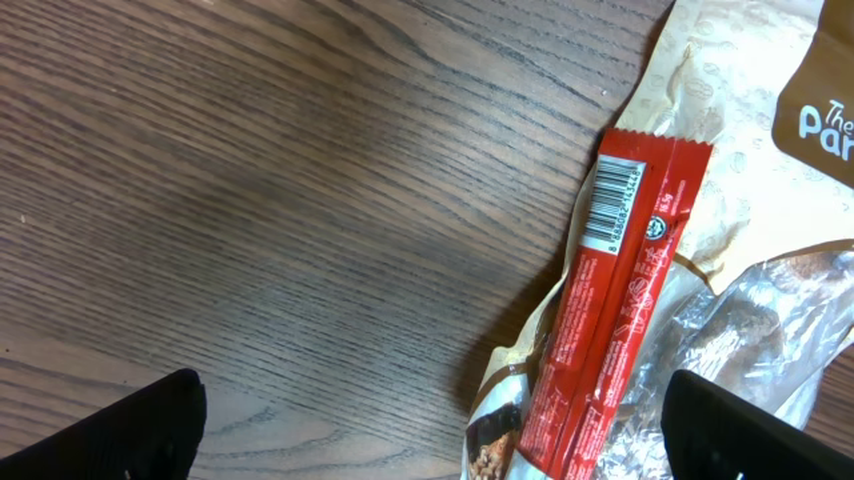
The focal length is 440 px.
Quick one: the red bar wrapper relative to the gripper fingertips, in millimetres, axes x forward, y right, z down?
(48, 75, -58)

Along the camera axes (x forward, y right, z down), how far is the barcode from the camera in each direction? Give signed values in millimetres.
(148, 65, -24)

